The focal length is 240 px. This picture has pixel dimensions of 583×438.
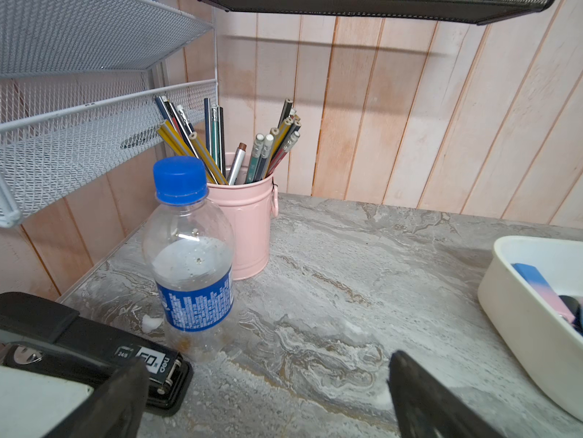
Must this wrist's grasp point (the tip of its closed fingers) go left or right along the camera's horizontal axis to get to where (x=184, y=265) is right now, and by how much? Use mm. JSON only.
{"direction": "left", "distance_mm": 58}

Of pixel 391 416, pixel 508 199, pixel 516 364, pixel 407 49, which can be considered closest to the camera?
pixel 391 416

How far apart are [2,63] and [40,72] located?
4.2 cm

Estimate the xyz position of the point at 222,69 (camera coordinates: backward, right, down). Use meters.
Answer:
(-0.414, -0.120, -0.238)

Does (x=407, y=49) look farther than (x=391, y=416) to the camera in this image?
Yes

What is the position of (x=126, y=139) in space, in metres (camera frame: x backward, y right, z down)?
(-0.209, -0.149, -0.066)

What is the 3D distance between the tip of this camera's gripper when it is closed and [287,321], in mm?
157

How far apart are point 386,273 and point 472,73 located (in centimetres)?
31.2

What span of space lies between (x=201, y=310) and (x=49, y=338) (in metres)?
0.11

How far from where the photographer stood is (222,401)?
0.591 ft

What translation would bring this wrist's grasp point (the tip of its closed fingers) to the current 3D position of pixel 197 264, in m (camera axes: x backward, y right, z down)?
(-0.054, -0.050, -0.025)

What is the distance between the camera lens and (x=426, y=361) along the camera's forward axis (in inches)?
9.03

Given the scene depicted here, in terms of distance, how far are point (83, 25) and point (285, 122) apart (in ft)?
0.63

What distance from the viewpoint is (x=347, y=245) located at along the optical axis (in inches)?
14.14

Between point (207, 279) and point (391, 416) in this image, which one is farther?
point (391, 416)

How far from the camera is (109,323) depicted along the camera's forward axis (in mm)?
219

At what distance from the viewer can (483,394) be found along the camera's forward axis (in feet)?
0.70

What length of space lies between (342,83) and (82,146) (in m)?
0.37

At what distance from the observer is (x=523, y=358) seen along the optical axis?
0.23m

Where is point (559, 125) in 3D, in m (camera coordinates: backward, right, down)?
(-0.413, 0.400, -0.131)

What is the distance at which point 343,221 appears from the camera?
413 millimetres

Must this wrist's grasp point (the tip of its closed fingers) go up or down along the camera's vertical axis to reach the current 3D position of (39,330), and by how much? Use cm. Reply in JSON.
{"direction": "down", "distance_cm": 2.1}

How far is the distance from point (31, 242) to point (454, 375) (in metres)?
0.45

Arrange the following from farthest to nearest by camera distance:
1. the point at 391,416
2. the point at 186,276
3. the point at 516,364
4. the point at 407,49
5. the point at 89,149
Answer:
the point at 407,49, the point at 516,364, the point at 391,416, the point at 89,149, the point at 186,276

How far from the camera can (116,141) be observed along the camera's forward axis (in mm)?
195

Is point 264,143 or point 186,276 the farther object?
point 264,143

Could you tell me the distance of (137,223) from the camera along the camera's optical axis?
0.42 meters
